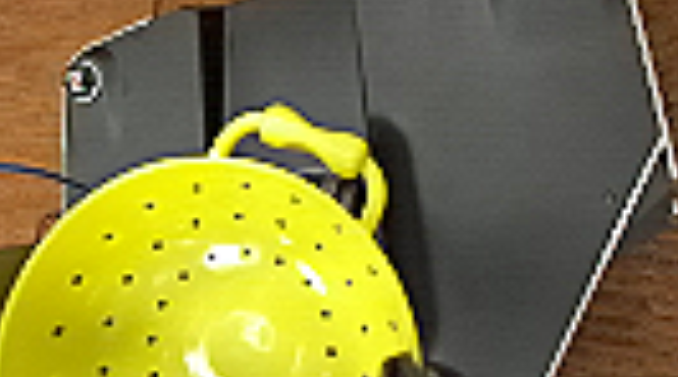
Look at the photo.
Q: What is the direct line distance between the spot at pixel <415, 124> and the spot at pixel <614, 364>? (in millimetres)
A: 442 millimetres.
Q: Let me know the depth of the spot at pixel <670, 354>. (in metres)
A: 0.568 metres.
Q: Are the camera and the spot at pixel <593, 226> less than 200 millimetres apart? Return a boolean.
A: False
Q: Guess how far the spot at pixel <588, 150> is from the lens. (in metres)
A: 0.352 metres.
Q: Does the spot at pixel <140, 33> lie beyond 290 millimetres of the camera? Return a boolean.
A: True
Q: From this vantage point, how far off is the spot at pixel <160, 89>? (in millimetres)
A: 541 millimetres.
